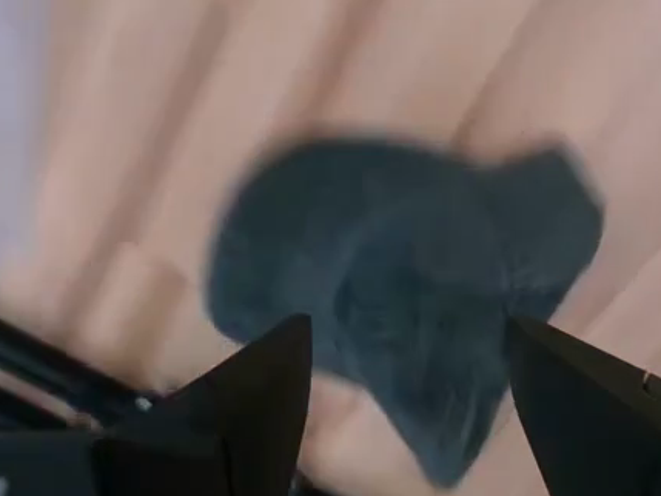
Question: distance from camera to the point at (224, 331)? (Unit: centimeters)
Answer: 30.2 centimeters

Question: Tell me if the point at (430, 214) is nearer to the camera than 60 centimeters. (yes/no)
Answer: yes

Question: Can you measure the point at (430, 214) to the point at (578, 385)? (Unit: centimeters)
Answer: 19.1 centimeters

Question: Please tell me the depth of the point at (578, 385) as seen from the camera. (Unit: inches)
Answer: 2.8 inches

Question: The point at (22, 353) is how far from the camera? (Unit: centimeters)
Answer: 34.9 centimeters

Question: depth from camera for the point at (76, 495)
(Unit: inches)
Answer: 1.4 inches

